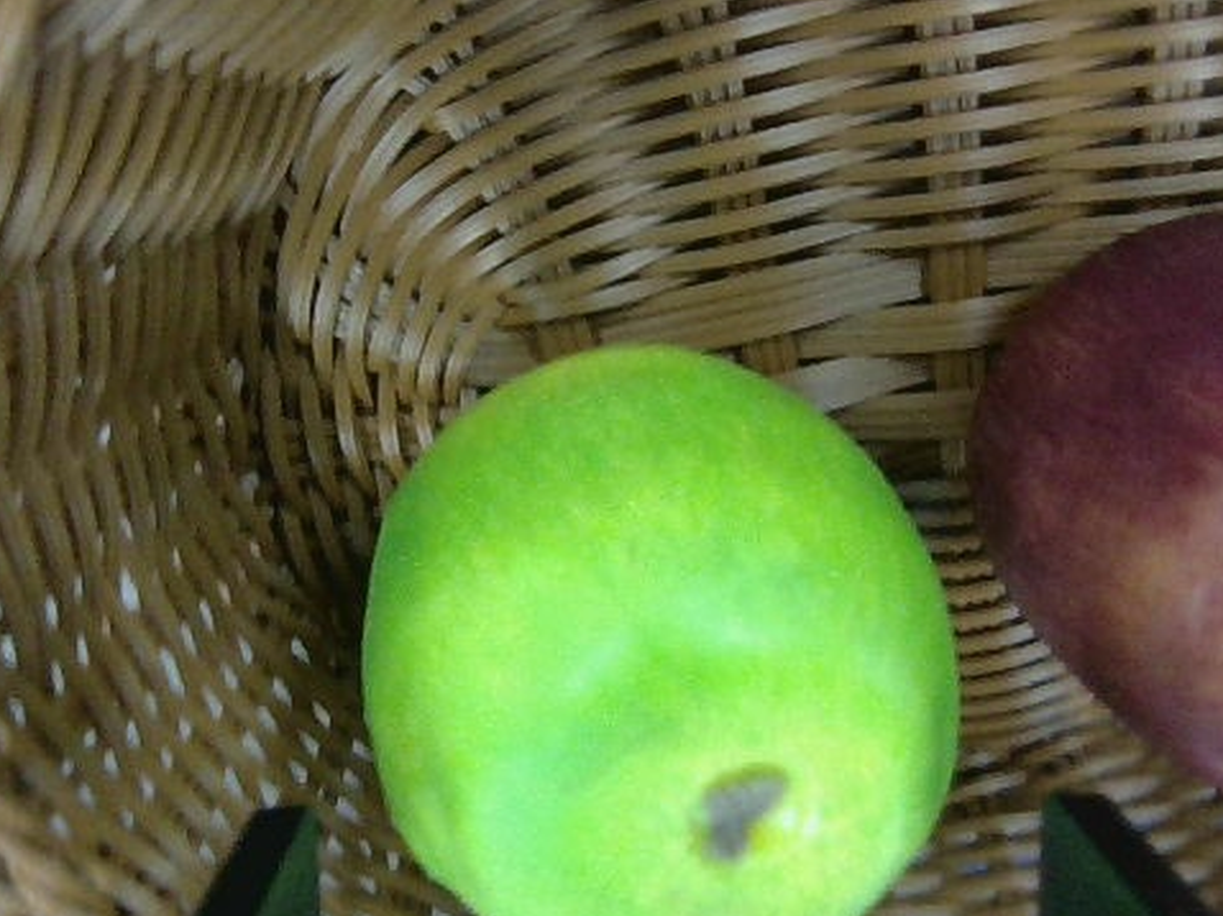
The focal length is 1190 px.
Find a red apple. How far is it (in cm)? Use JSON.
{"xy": [1183, 426], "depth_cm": 14.8}
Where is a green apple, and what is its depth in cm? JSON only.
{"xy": [661, 674], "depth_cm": 13.9}
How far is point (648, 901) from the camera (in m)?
0.15
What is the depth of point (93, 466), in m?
0.16
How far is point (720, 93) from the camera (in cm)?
17.5
